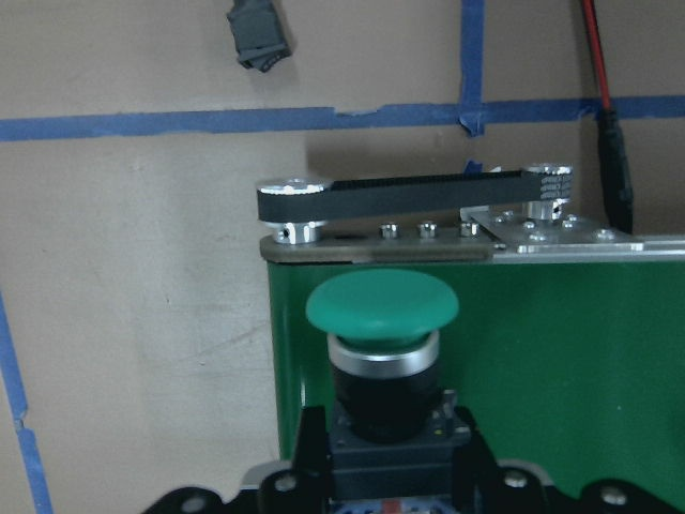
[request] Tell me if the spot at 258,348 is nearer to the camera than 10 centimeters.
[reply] no
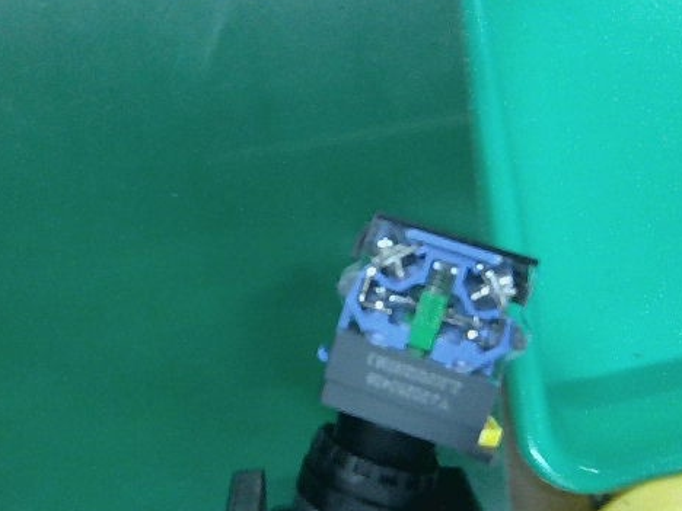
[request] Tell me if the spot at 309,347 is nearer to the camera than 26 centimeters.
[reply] yes
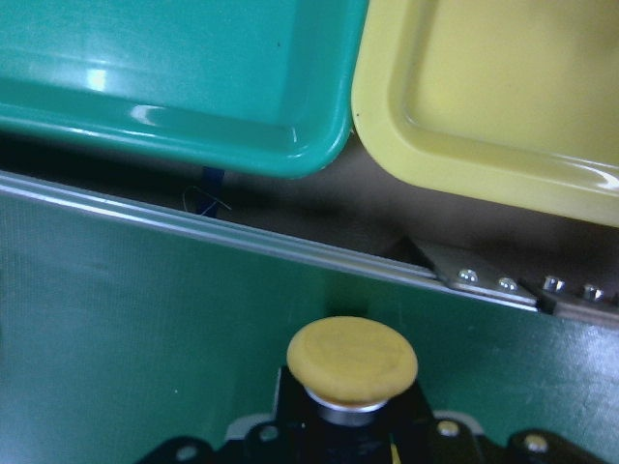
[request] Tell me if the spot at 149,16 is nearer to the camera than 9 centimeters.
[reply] no
